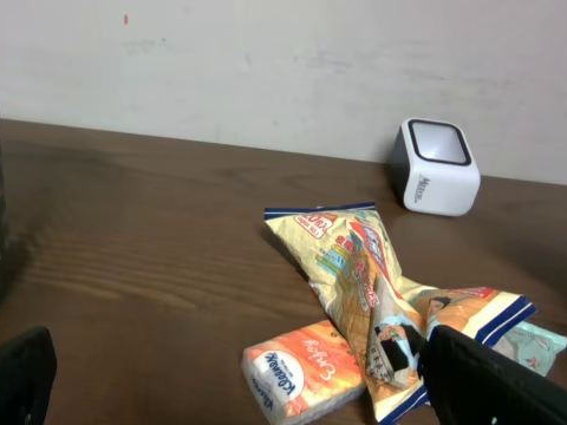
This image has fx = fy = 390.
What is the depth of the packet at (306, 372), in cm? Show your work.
Actual size ≈ 7.0 cm
Edge pixels: (254, 394), (352, 355)
Apparent size = √((352 − 254)² + (394 − 355)²) = 105 px
Depth = focal length × actual size ÷ apparent size = 390 × 7.0 ÷ 105 = 26.0 cm
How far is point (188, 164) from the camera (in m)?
0.535
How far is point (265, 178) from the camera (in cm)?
52.4
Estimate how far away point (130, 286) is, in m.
0.328
